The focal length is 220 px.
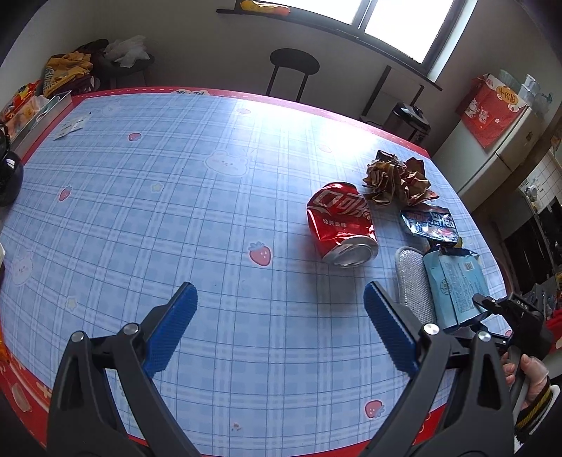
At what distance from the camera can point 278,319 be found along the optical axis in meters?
0.21

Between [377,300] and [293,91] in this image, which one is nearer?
[377,300]

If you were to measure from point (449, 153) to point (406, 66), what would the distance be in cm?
81.4

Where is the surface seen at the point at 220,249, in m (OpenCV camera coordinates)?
(-0.069, 0.027, 0.236)

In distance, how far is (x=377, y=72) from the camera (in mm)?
1037

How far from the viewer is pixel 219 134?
0.35 meters

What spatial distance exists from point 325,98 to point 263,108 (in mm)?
1030

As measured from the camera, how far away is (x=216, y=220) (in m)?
0.26

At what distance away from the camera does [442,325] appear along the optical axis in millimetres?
209

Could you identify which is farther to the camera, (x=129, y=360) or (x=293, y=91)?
(x=293, y=91)

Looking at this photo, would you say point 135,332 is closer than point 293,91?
Yes

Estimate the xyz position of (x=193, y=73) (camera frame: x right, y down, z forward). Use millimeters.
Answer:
(-500, -867, 934)

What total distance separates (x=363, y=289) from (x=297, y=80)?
127.0cm

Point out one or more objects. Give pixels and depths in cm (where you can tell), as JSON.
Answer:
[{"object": "metal tray", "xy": [39, 116]}, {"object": "fridge", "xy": [506, 151]}, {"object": "crumpled brown wrapper", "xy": [393, 183], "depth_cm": 30.8}, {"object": "crushed red can", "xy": [339, 221], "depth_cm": 26.7}, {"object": "black stool", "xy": [293, 67], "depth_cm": 86.8}, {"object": "dark gourd-shaped bottle", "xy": [9, 176]}]

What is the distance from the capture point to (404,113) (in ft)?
3.30

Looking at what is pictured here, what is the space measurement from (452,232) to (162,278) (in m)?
0.45

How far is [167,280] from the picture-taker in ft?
0.66

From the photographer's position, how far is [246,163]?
321mm
